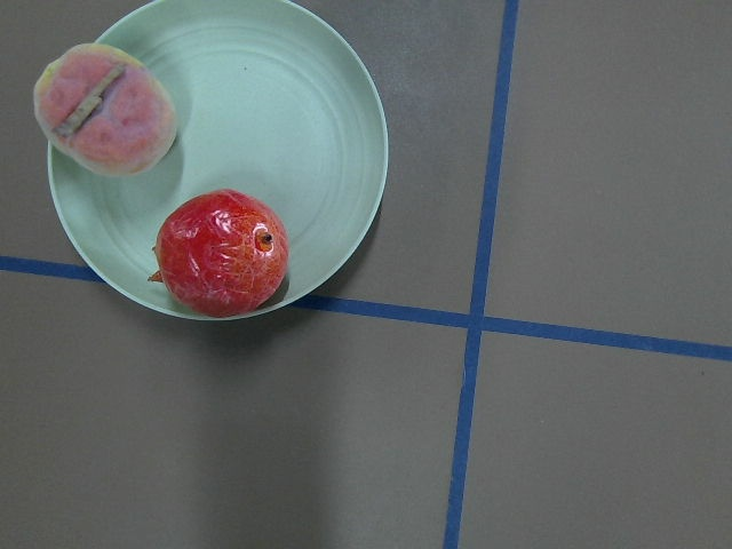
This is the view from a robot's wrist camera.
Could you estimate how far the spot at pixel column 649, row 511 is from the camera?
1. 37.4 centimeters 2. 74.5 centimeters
1.
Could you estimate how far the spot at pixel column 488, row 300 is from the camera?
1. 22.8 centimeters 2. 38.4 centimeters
2.
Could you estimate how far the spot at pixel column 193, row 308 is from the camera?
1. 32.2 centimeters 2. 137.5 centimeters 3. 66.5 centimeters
1.
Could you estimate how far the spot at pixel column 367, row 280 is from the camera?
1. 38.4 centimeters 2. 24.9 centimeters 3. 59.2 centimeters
1.
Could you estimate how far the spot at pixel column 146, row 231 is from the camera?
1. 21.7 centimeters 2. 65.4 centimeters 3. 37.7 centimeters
3.
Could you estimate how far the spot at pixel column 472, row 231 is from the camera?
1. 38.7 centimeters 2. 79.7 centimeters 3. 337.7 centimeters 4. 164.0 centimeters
1.
